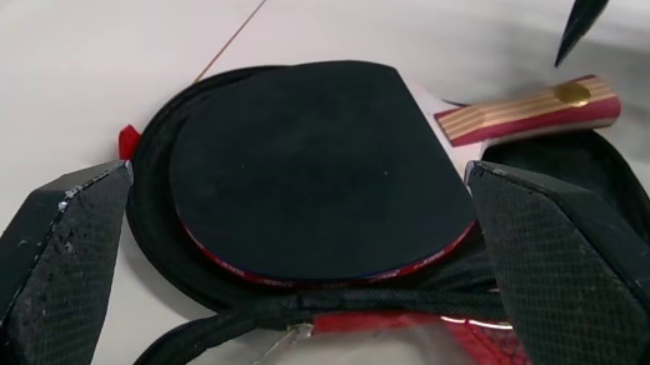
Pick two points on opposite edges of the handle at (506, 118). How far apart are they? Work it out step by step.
Actual size ≈ 9.4 cm
Edge pixels: (444, 131), (616, 97)
Size in pixels = √((616 − 444)² + (131 − 97)²) = 175 px
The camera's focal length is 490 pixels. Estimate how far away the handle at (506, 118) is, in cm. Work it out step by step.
Distance = focal length × actual size / size in pixels = 490 × 9.4 / 175 = 26.3 cm
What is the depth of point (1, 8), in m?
0.393
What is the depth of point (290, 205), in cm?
24.5
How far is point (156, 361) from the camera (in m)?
0.151
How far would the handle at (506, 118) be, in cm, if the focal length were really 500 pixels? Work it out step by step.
Distance = focal length × actual size / size in pixels = 500 × 9.4 / 175 = 26.9 cm
